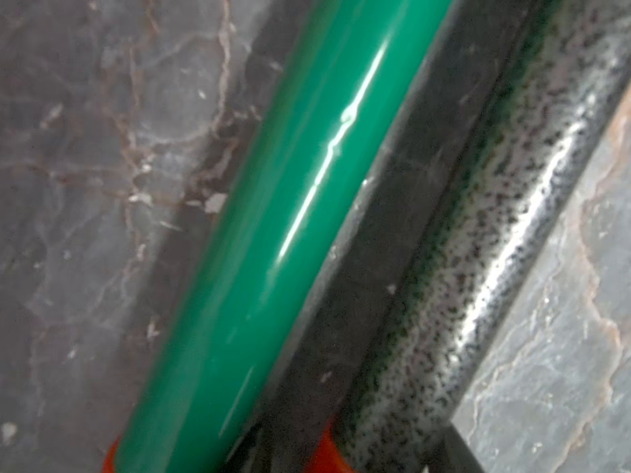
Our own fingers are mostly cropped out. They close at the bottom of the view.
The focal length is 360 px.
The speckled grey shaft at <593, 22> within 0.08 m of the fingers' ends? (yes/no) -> No.
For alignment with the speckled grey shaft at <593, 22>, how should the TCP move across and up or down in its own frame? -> Right 0.044 m, then up 0.092 m.
